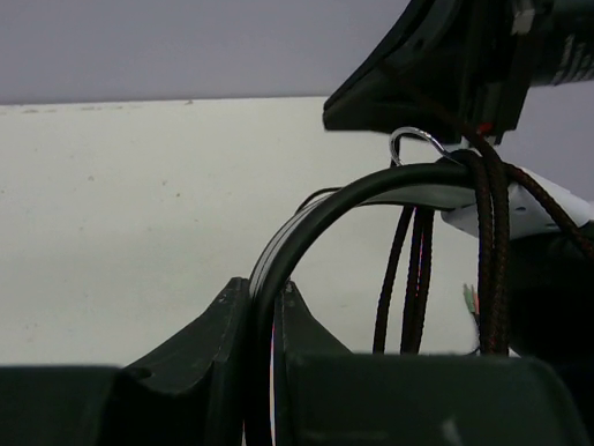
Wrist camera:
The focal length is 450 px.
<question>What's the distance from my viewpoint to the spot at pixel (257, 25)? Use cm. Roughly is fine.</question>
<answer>71</answer>
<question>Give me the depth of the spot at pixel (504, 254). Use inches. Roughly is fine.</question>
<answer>6</answer>
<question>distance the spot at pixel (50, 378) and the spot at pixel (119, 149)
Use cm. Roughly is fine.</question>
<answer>62</answer>
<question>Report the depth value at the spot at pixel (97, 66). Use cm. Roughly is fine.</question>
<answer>62</answer>
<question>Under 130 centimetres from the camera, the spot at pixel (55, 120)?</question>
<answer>Yes</answer>
